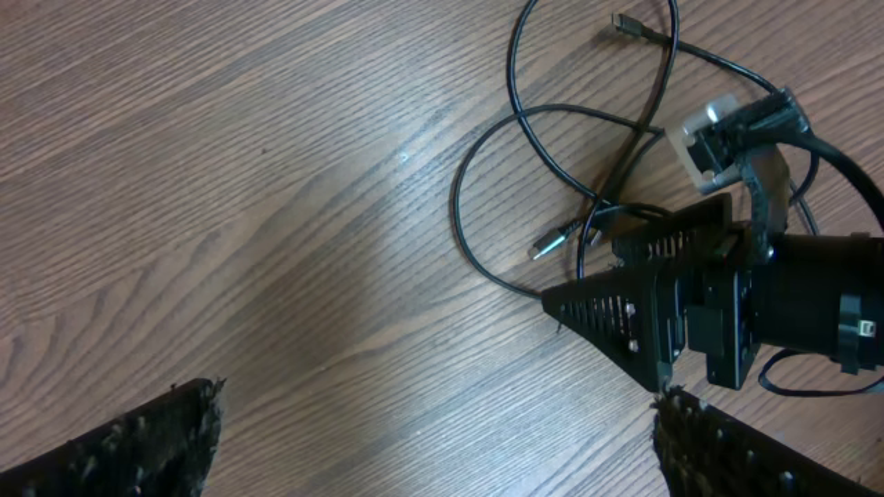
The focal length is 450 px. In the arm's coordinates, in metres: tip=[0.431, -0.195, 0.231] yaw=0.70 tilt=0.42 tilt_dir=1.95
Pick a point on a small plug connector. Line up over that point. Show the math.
Small plug connector: at (627, 25)
Spot straight below the gripper: (396, 277)
Gap right in the picture ≈ 0.168 m
Gap up in the picture ≈ 0.185 m
Picture right, in the arm's axes = (cos(yaw), sin(yaw)) = (cos(0.70), sin(0.70)) = (0.765, 0.644)
Picture up, in the arm's axes = (-sin(yaw), cos(yaw)) = (-0.644, 0.765)
Move = gap right × picture right + gap up × picture up = 0.168 × (0.765, 0.644) + 0.185 × (-0.644, 0.765) = (0.009, 0.250) m
New position = tip + move = (0.431, -0.195) + (0.009, 0.250) = (0.440, 0.055) m
Length of the move = √(0.009² + 0.250²) = 0.250 m
Lined up already (within 0.02 m)? 0.250 ≥ 0.02, so no
